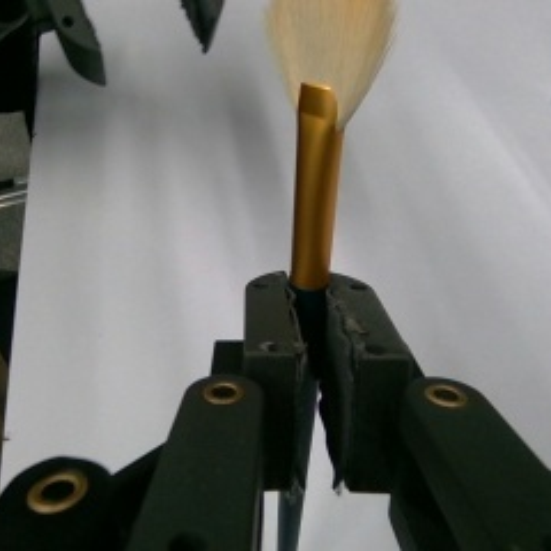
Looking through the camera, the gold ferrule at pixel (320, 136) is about 3.3 in away.
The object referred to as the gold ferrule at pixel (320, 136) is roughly 1.5 in long.
